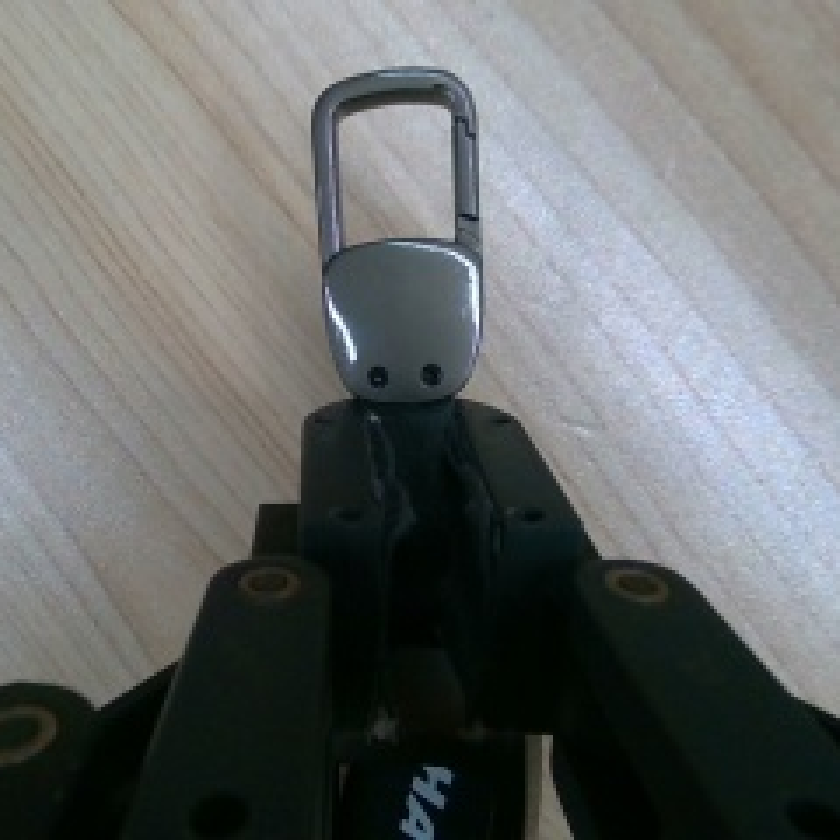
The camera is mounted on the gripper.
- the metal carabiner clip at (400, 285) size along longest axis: 1.4 inches
